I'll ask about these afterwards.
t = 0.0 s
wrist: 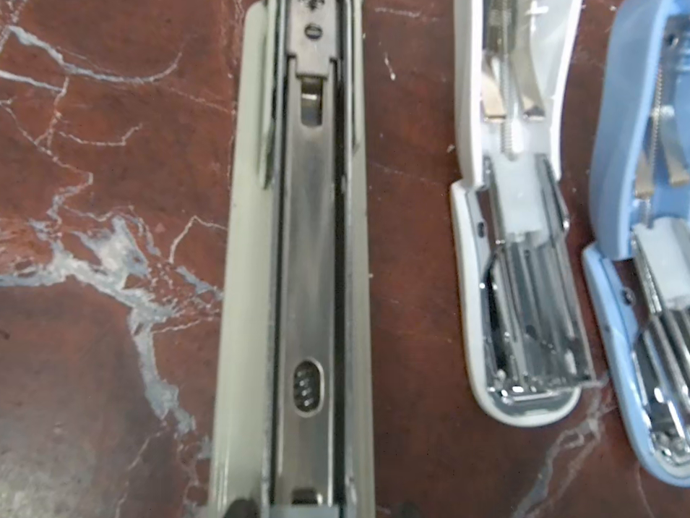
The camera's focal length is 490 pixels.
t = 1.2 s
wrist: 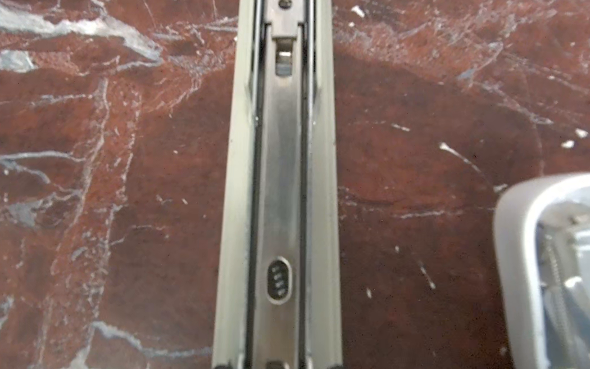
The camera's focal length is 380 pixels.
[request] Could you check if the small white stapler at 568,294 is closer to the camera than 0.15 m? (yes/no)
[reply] yes
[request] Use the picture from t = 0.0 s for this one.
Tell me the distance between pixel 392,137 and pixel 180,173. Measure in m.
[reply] 0.058 m
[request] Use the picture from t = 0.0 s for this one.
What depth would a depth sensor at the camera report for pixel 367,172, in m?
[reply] 0.132 m
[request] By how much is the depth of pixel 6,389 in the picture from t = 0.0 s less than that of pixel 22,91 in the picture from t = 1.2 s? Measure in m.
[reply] 0.022 m
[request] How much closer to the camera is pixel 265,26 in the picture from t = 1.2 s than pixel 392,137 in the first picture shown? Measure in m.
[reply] 0.031 m
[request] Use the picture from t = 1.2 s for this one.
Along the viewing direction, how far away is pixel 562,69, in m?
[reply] 0.134 m
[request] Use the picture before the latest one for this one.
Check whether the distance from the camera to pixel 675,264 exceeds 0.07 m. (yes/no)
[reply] yes
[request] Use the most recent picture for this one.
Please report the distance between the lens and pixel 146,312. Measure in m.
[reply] 0.115 m
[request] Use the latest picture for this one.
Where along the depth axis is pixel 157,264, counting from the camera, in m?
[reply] 0.117 m
